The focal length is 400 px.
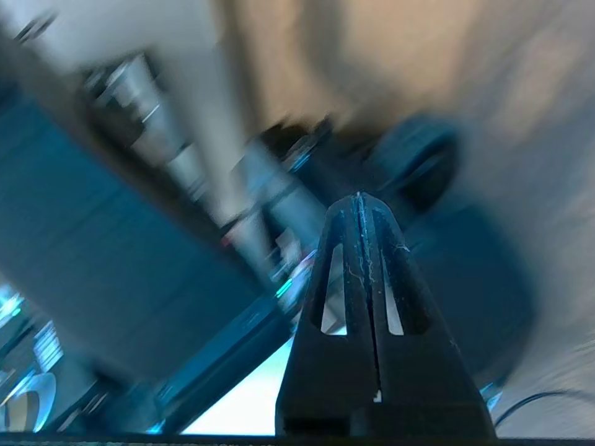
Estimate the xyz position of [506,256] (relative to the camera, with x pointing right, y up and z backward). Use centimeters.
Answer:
(27.7, -4.5, -50.7)

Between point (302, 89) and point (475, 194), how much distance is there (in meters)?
0.448

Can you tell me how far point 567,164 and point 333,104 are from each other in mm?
448

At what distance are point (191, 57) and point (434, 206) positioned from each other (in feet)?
2.116

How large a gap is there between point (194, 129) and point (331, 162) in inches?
26.11

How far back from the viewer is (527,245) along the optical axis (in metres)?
0.498

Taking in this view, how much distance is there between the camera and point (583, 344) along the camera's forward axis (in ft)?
1.615

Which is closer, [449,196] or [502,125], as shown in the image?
[502,125]

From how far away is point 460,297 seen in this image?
0.443 metres

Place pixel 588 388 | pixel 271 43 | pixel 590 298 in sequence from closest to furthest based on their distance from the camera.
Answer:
pixel 590 298 < pixel 588 388 < pixel 271 43

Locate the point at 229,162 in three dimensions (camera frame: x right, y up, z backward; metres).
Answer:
(-0.191, 0.171, -1.155)

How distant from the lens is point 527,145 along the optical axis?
43.5 cm

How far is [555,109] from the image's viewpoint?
388 mm

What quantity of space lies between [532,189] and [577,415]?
36.5 centimetres

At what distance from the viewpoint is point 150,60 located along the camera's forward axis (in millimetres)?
879

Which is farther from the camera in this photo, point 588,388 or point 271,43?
point 271,43

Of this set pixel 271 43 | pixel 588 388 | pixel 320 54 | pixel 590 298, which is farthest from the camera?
pixel 271 43

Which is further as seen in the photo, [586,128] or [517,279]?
[517,279]

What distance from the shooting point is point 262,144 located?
0.485 m

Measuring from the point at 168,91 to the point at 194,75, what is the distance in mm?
70

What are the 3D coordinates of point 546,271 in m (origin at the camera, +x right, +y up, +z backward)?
(0.321, -0.063, -0.488)

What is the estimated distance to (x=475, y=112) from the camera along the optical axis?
18.79 inches

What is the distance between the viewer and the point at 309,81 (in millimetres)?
798
